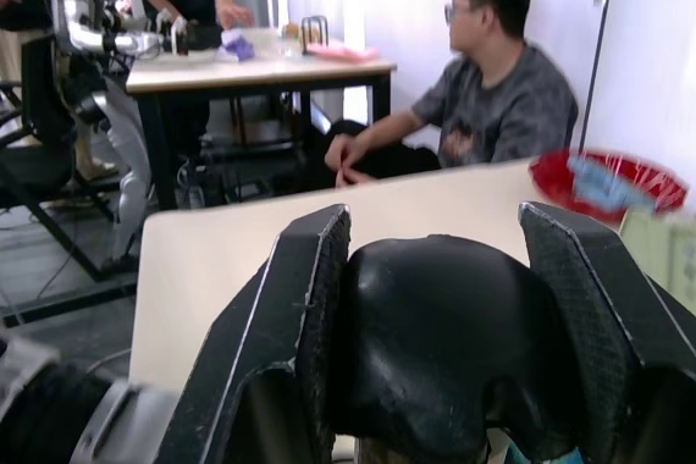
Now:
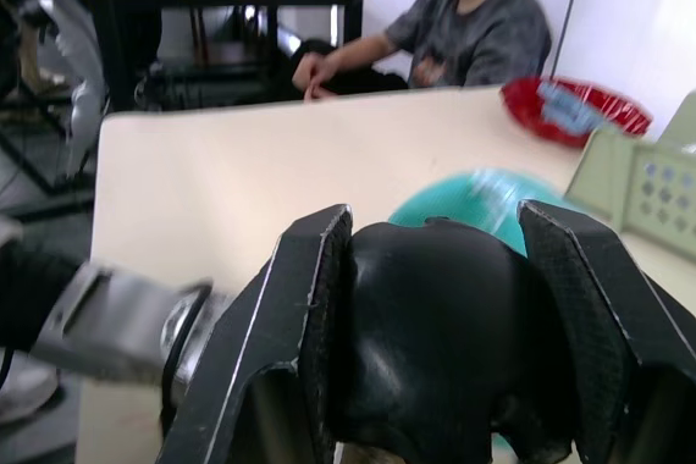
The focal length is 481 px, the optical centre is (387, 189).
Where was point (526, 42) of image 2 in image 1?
[552, 112]
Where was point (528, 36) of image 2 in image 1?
[553, 106]
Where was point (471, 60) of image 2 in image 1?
[499, 132]
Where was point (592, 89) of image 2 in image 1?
[623, 160]
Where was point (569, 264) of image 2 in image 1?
on the gripper
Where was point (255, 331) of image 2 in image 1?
on the gripper
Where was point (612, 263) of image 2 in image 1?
on the gripper
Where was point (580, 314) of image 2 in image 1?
on the gripper
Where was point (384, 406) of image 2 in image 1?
on the gripper
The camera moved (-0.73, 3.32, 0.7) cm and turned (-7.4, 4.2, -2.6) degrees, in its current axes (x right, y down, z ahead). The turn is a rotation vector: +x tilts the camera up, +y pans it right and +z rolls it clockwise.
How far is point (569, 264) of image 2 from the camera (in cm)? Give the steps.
Same point in image 1: it moves with the camera, so can't triangulate
Depth by eye ~ 7.2 cm
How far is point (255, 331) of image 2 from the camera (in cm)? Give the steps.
Same point in image 1: it moves with the camera, so can't triangulate
Depth by eye ~ 6.0 cm
